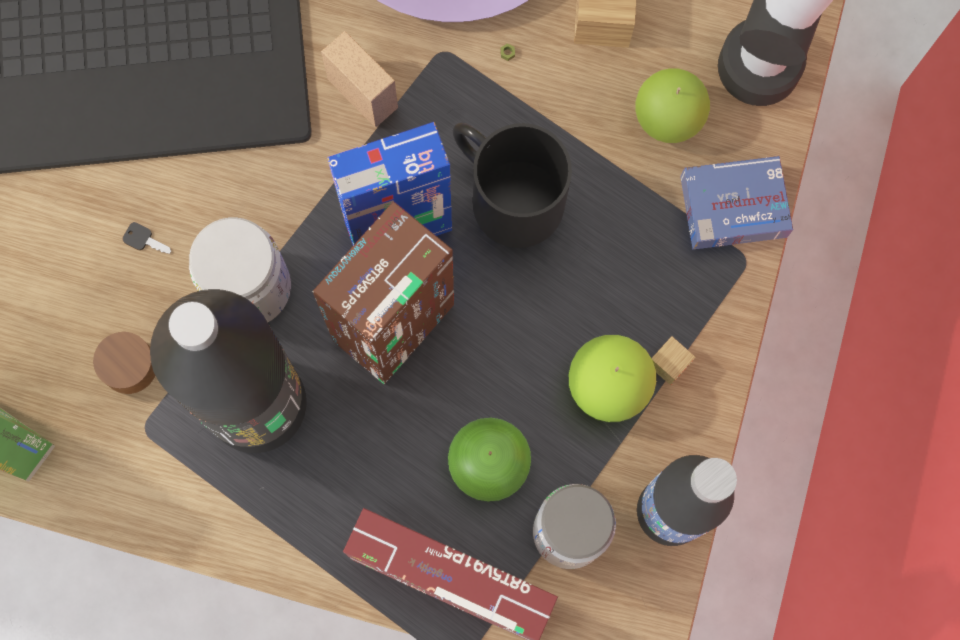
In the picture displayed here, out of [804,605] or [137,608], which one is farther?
[137,608]

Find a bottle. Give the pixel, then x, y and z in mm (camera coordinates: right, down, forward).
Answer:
(687,499), at (153, 133, 1093)

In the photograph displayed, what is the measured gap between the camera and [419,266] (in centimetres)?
112.9

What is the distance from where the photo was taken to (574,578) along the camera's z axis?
1258mm

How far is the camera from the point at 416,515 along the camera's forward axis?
1268 millimetres

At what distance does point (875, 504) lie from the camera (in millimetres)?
1615

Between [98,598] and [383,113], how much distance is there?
3.103 ft

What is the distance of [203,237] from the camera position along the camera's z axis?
3.993ft

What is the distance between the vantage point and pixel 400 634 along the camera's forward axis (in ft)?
6.439

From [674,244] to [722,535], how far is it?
2.548 ft

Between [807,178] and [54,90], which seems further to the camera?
[807,178]

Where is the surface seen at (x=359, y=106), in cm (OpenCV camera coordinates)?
(-10.9, -19.2, 133.3)

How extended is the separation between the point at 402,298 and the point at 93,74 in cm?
42.1

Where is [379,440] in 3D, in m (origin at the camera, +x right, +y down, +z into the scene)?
(-0.087, 0.105, 1.282)

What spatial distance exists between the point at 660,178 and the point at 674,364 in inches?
7.07

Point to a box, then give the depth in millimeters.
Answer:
[387,292], 1124 millimeters

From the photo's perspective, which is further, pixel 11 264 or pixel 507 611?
pixel 11 264

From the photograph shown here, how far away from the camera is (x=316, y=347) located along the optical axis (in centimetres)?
130.0

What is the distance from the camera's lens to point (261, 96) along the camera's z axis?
134.0 cm
